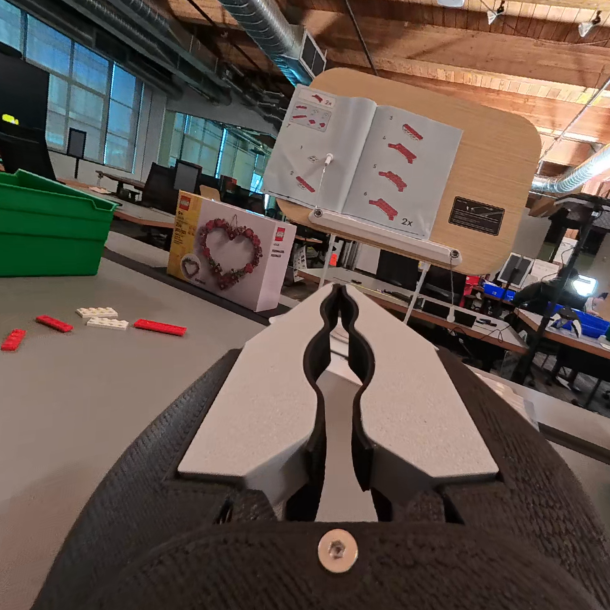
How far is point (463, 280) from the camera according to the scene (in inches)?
128.07

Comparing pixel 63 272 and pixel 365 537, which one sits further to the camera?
pixel 63 272

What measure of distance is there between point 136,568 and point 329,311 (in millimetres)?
86

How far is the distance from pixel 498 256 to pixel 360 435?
1.494 feet

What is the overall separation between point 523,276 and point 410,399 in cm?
368.0

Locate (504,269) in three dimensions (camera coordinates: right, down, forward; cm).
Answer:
(203.5, -34.4, 322.2)

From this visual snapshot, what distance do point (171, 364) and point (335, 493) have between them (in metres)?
0.187

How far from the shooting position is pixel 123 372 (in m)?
0.289

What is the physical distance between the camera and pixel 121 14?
5354 mm

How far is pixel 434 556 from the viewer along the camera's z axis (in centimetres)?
4.6

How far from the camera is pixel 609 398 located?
10.904 feet

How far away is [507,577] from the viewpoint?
43 millimetres

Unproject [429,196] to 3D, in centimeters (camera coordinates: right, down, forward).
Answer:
(17.4, -14.6, 45.3)

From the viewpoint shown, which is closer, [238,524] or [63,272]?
[238,524]

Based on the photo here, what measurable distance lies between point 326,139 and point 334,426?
39.8cm

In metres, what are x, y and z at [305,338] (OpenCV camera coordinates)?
(0.001, 0.011, 0.101)

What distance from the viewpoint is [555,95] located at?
14.107ft

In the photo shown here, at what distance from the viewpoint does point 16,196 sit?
39.1 centimetres

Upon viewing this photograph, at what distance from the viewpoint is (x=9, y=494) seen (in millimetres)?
169
